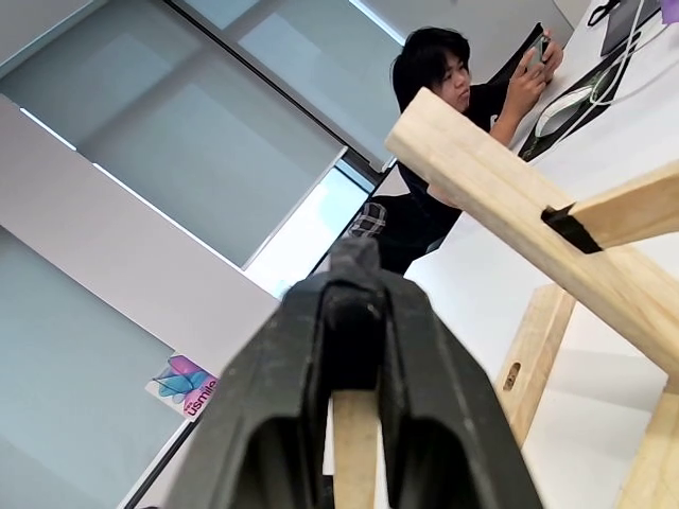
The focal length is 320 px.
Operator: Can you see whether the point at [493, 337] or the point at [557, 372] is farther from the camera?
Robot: The point at [493, 337].
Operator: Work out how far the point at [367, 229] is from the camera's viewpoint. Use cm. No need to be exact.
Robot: Approx. 172 centimetres.
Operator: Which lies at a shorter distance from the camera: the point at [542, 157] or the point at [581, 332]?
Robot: The point at [581, 332].
